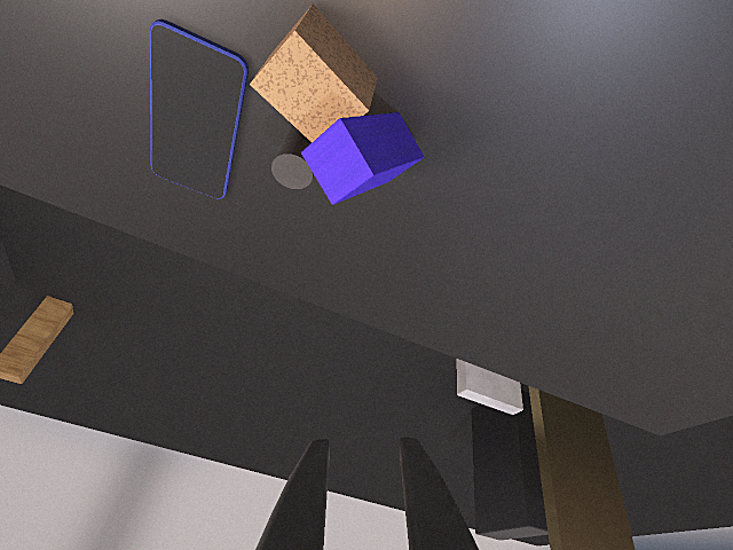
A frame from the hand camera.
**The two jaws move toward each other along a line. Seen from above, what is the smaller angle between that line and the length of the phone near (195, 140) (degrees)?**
67

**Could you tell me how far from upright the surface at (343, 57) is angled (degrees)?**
0

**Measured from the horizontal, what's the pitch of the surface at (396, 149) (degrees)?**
90

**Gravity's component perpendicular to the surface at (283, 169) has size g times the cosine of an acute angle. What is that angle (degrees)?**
0

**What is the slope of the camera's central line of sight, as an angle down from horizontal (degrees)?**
40

